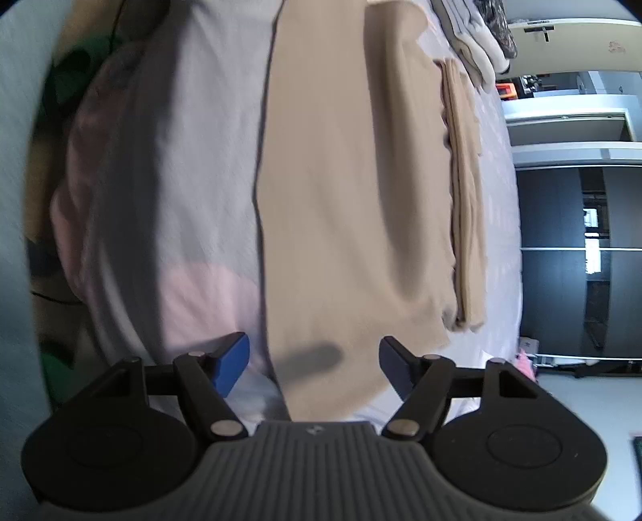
[request] I need the actual distance from point [551, 146] to point [175, 213], not the on-screen one. Reply in plain English.
[reply] 2.775 m
[request] how far past point [175, 213] is point [312, 324], depth-wise
Reply in plain English.
[reply] Point [312, 324] is 0.054 m farther back.
[request] Is point [311, 313] nearer than 0.4 m to the camera or not? Write 1 for yes and 0 for no.
[reply] 1
[request] Would you say point [140, 346] lies more than 0.06 m from where the camera is? Write 1 for yes and 0 for no.
[reply] 1
[request] Is it point [569, 273] or point [151, 304] that's farther from the camera? Reply in plain English.
[reply] My answer is point [569, 273].
